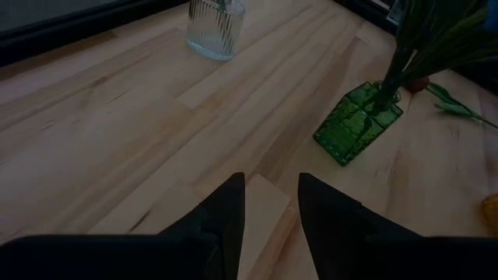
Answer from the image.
**Question:** Tell me the sideways offset of the green vase relative to the end effector. Give it in mm. Positive means right.
**Answer:** 97

**Question:** I need the approach-axis distance from the fingertips to the green vase. Give it in mm.
**Answer:** 156

